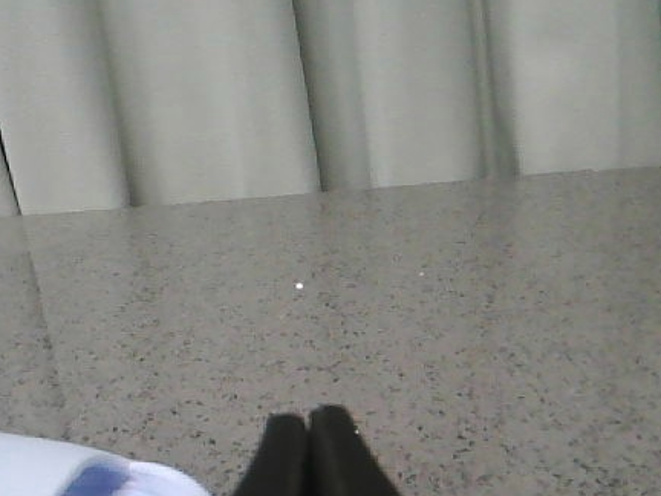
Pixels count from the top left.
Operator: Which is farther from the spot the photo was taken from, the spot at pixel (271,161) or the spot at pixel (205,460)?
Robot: the spot at pixel (271,161)
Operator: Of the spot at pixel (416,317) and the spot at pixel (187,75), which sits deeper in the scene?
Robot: the spot at pixel (187,75)
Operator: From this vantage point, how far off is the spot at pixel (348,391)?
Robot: 32.7 cm
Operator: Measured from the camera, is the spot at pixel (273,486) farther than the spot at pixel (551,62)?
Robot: no
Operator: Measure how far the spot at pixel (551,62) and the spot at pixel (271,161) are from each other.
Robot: 23.7 cm
